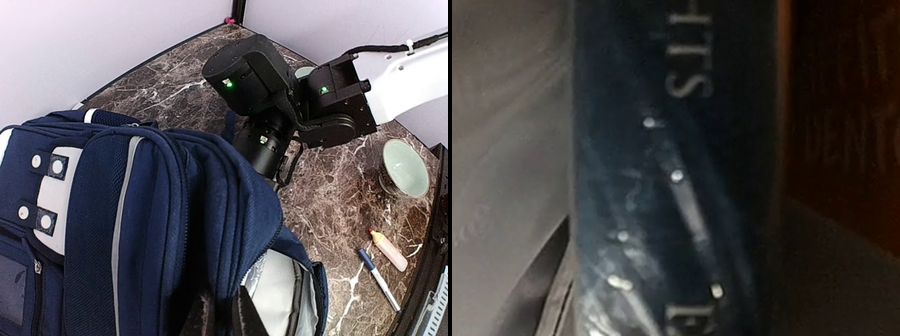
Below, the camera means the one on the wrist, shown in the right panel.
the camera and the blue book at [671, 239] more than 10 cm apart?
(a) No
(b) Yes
a
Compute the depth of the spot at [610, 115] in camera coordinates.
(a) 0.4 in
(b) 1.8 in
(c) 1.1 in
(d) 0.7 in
b
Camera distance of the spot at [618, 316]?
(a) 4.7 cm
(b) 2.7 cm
a
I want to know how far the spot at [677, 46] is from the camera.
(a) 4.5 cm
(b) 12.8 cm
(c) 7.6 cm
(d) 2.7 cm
a
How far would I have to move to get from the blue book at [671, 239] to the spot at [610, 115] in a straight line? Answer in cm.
1.2 cm
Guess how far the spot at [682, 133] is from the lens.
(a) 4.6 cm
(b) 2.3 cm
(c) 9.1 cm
a
